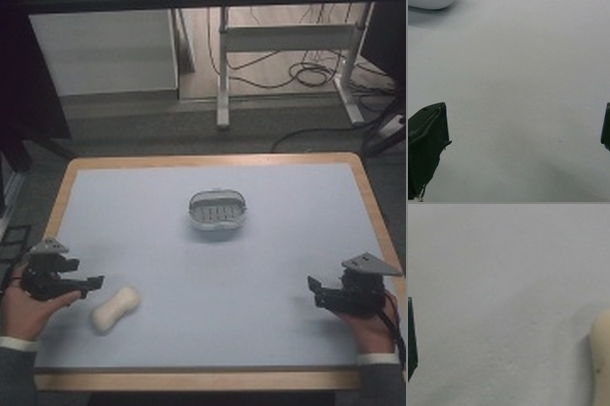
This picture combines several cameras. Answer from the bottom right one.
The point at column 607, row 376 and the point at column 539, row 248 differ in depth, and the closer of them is the point at column 607, row 376.
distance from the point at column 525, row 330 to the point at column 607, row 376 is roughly 5.1 centimeters
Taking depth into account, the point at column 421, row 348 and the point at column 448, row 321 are 2.0 centimeters apart.
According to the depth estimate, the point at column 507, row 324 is 17.0 centimeters from the camera.
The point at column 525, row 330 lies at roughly 17.1 centimeters from the camera.
